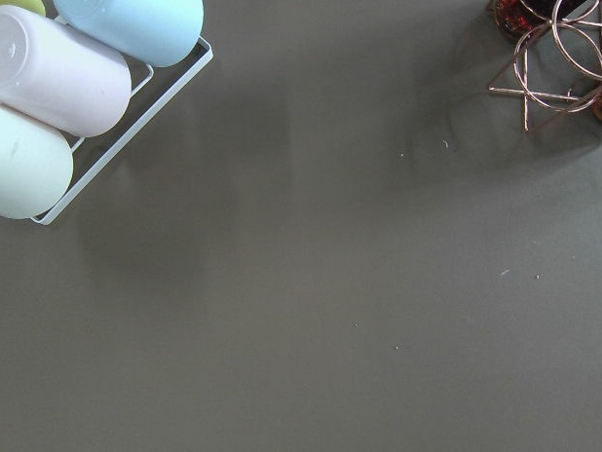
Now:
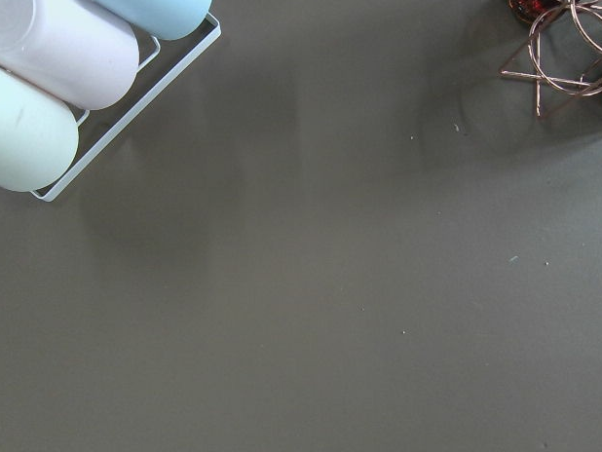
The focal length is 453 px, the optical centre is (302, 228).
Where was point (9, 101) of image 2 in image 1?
[4, 134]
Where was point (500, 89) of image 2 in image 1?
[488, 105]
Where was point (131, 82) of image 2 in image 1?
[124, 108]
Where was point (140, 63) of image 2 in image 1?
[133, 89]
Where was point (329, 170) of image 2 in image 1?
[321, 189]
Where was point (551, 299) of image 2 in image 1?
[543, 312]
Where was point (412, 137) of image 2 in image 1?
[402, 155]
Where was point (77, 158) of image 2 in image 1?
[73, 183]
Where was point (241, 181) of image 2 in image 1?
[234, 201]
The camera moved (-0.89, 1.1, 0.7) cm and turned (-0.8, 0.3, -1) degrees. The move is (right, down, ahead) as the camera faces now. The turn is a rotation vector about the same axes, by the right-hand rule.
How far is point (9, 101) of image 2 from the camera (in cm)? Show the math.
In image 1: (4, 134)
Lens distortion: small
Corrected for the turn = (4, 134) rotated by (0.8, -0.3, 1) degrees = (1, 122)
Parallax in y = 122 - 101 = 21 px
Pixels from centre = 122 - 228 = -106 px
Depth = (focal length * move down - pixels from centre * move ahead) / parallax = (453 * 1.1 - (-106) * 0.7) / 21 = (498.3 - (-74.2)) / 21 = 572.5 / 21 = 27.3 cm
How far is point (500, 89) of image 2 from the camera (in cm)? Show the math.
In image 1: (488, 105)
Lens distortion: small
Corrected for the turn = (488, 105) rotated by (0.8, -0.3, 1) degrees = (488, 102)
Parallax in y = 102 - 89 = 13 px
Pixels from centre = 102 - 228 = -126 px
Depth = (focal length * move down - pixels from centre * move ahead) / parallax = (453 * 1.1 - (-126) * 0.7) / 13 = (498.3 - (-88.2)) / 13 = 586.5 / 13 = 45.1 cm
